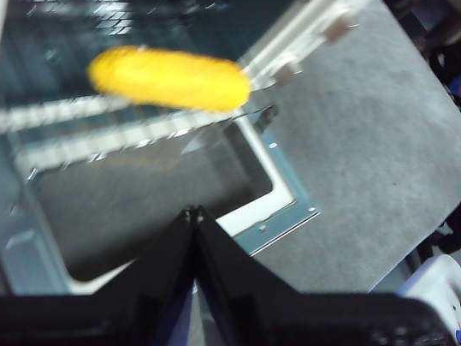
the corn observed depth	29.7 cm.
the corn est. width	4.4 cm.
